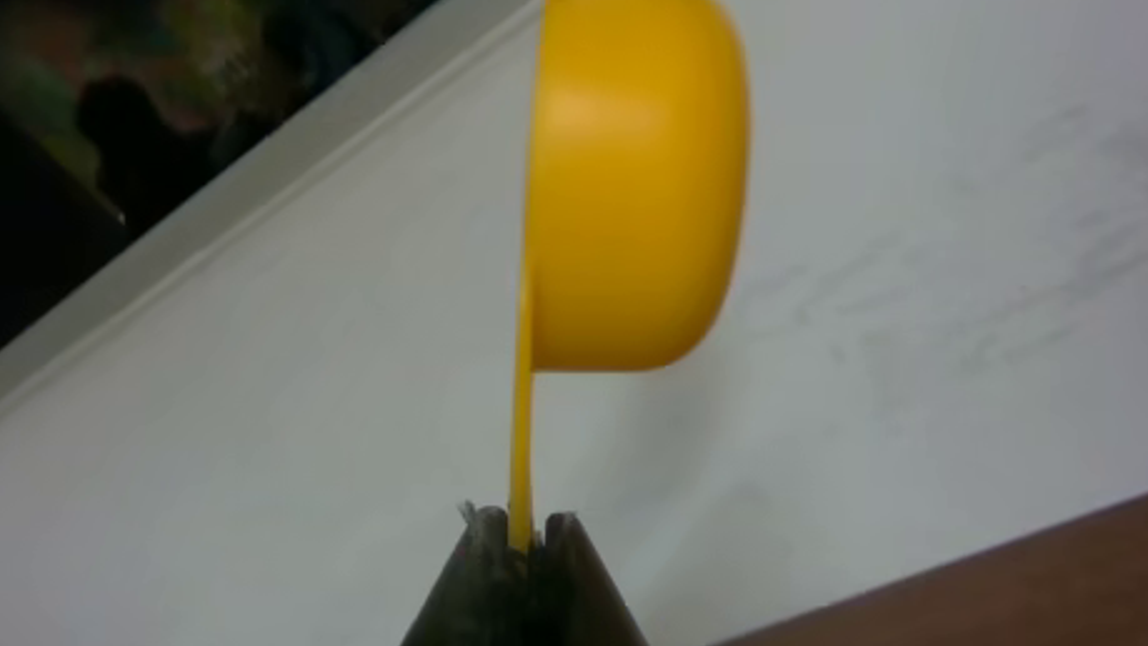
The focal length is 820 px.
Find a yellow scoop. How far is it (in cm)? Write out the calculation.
Position in the image: (641, 101)
Edge pixels: (524, 256), (731, 270)
Size in pixels = √((731 - 524)² + (270 - 256)²) = 207 px
Actual size ≈ 2.8 cm
Depth = focal length × actual size / size in pixels = 820 × 2.8 / 207 = 11.1 cm
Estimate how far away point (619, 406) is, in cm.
42.2
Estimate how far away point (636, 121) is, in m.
0.101
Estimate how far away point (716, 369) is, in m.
0.404
